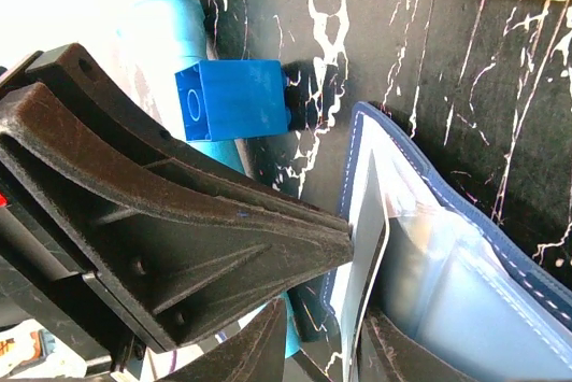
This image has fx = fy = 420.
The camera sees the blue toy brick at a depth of 17.7 cm.
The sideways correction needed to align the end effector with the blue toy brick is 3.8 cm left.
